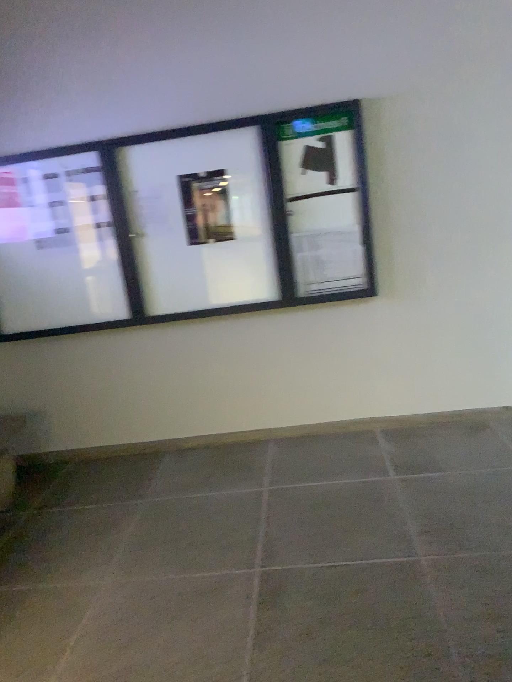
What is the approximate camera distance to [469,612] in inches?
77.6

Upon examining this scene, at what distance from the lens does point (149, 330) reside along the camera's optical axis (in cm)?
362

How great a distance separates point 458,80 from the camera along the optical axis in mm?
3160

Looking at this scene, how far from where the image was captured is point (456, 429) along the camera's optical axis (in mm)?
3406

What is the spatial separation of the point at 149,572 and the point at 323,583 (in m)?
0.76

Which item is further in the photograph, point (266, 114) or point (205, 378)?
point (205, 378)

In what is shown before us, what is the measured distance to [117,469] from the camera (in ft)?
11.7

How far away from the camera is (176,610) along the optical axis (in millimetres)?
2195

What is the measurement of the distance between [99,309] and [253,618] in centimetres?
217

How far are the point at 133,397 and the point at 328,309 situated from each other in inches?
54.9

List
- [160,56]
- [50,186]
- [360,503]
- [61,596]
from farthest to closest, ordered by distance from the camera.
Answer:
[50,186] → [160,56] → [360,503] → [61,596]

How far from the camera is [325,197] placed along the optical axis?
11.0ft

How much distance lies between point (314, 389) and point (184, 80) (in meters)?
2.02

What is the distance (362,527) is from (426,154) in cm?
210

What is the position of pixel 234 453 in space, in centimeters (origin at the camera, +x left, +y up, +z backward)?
(13, -75, -356)

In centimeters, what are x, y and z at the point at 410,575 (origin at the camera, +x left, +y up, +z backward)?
(-61, -94, -220)

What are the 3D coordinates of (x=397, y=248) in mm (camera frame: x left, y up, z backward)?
(-856, 515, -3398)

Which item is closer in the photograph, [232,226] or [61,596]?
[61,596]

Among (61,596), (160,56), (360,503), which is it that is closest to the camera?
(61,596)

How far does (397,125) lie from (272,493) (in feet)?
7.14

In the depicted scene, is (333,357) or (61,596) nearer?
(61,596)

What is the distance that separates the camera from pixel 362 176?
331cm

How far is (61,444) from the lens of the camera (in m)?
3.83
